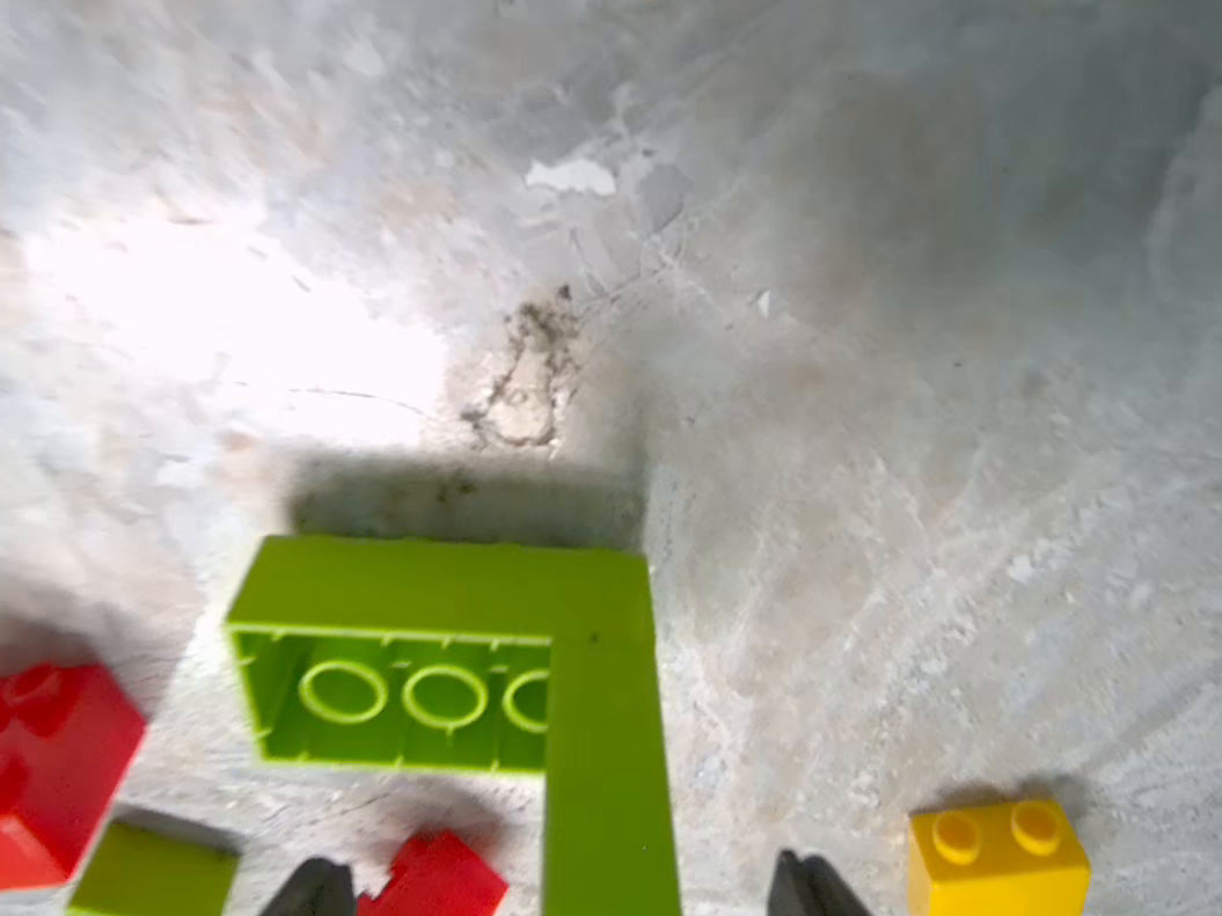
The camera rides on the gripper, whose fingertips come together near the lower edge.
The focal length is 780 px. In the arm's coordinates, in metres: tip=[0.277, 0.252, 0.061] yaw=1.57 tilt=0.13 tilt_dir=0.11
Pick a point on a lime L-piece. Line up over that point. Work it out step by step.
Lime L-piece: at (600, 731)
Spot straight below the gripper: (554, 899)
Offset right in the picture: about 0.006 m
Offset up in the picture: about 0.011 m
Picture right, in the arm's axes = (cos(yaw), sin(yaw)) = (cos(1.57), sin(1.57)) = (0.001, 1.000)
Picture up, in the arm's axes = (-sin(yaw), cos(yaw)) = (-1.000, 0.001)
Move = offset right * picture right + offset up * picture up = 0.006 * (0.001, 1.000) + 0.011 * (-1.000, 0.001) = (-0.011, 0.006) m
Target = tip + move = (0.277, 0.252) + (-0.011, 0.006) = (0.266, 0.258) m
Length of the move = sqrt((-0.011)^2 + 0.006^2) = 0.013 m
Lined up before the move (within 0.02 m)? 0.013 < 0.02, so yes
